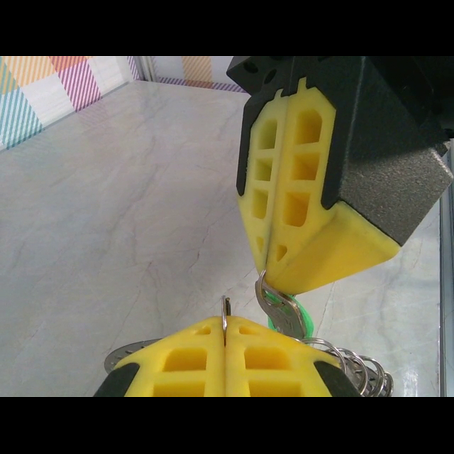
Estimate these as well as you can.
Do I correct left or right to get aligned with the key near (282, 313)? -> right
